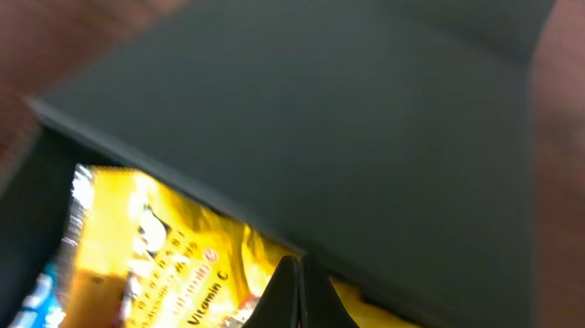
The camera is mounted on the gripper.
The z-distance from the camera to the spot at 577,10 is 21.3 cm.
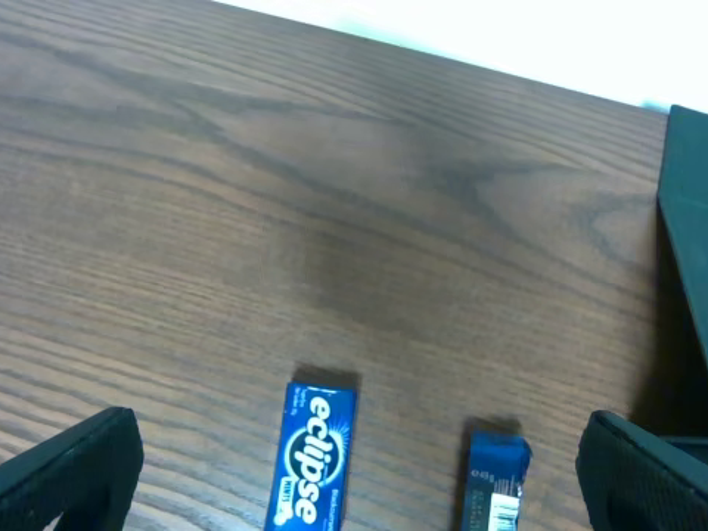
The z-distance from the camera to the spot at 683,133 is 34.0 cm.
